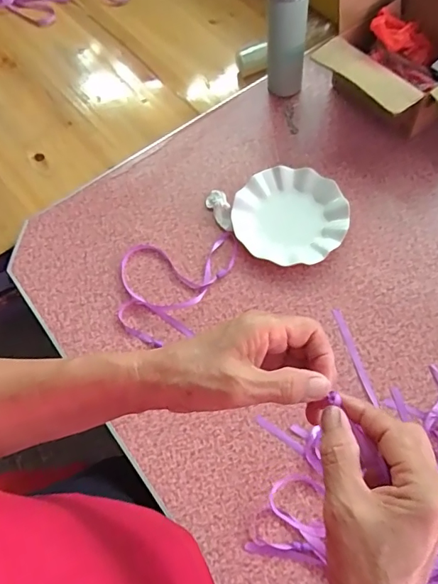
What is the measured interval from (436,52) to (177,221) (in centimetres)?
53.5

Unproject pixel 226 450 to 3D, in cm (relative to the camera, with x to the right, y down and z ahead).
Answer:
(1.0, 21.0, 59.7)

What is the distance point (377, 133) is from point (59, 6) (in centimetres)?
79.5

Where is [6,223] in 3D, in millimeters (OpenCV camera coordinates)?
(-372, -121, 822)

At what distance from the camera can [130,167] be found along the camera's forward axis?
32.22 inches

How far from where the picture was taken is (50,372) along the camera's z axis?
1.059 ft

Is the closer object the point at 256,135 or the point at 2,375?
the point at 2,375

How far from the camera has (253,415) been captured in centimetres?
61.2

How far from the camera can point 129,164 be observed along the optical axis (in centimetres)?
82.1

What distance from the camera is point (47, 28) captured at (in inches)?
41.40

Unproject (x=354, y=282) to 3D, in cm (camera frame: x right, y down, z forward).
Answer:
(20.9, -1.5, 68.2)

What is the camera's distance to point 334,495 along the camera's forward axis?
255 mm

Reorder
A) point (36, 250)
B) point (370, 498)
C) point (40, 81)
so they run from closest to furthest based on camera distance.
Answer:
point (370, 498)
point (36, 250)
point (40, 81)

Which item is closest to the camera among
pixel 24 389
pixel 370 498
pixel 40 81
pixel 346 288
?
pixel 370 498

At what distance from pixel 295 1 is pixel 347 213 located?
1.109 ft

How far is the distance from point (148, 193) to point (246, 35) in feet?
1.468

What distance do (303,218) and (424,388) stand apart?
0.317 m

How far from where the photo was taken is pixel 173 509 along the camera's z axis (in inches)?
22.48

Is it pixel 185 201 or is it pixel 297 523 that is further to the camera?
pixel 185 201

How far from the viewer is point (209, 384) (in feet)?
0.932

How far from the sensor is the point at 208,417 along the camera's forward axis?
0.617 meters

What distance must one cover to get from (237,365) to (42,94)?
911mm

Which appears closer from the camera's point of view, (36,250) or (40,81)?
(36,250)
